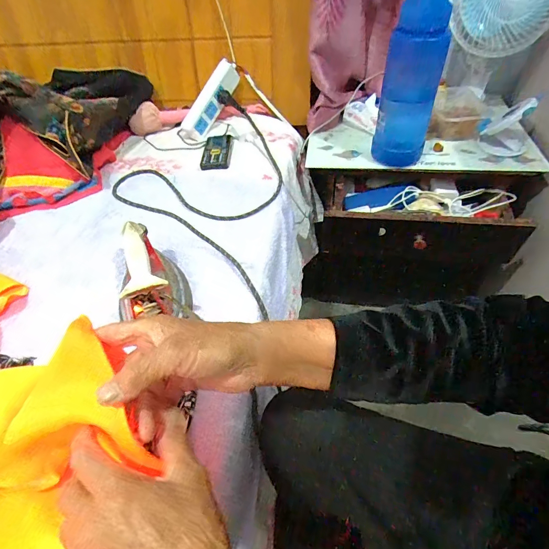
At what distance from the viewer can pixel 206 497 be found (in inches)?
9.19

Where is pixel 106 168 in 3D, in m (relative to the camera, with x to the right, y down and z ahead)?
(-0.347, -0.219, 0.731)

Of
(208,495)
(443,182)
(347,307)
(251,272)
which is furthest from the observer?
(347,307)

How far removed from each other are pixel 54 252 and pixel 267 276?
13.40 inches

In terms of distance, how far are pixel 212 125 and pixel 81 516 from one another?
78.7 centimetres

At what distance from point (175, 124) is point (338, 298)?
67.7 centimetres

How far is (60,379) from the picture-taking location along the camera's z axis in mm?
273

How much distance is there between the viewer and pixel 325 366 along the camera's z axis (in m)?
0.282

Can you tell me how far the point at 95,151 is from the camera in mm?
711

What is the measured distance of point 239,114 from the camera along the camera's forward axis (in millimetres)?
830

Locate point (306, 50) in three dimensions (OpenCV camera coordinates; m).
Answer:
(0.072, -0.510, 0.806)

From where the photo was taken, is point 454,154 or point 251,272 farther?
point 454,154

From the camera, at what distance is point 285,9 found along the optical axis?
0.739 metres

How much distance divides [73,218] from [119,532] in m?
0.543

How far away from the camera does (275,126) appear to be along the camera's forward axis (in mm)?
841

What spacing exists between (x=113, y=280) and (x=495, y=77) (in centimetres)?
94.8

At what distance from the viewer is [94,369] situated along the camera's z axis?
264 mm

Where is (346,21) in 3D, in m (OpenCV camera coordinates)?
(0.150, -0.530, 0.740)

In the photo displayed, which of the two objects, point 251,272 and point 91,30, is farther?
point 91,30

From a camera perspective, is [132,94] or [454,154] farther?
[132,94]

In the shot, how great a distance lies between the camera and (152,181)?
0.693 metres

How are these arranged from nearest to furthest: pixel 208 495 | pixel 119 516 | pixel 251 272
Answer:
pixel 119 516
pixel 208 495
pixel 251 272

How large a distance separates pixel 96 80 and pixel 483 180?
0.906 metres
